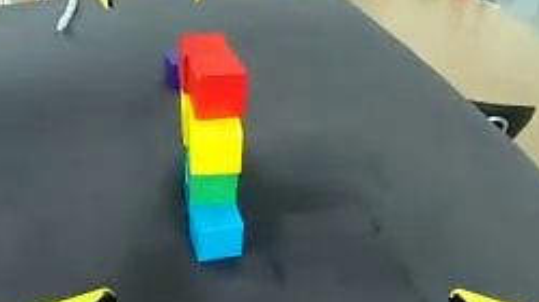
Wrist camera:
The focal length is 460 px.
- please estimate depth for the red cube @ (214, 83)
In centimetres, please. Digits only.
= 25.3
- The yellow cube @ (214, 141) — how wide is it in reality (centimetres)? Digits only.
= 3.1
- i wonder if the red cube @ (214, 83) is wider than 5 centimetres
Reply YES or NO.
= NO
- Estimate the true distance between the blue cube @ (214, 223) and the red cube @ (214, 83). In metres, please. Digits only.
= 0.087
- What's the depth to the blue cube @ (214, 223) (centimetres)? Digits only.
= 27.7
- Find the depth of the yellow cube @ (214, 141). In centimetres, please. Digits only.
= 25.7
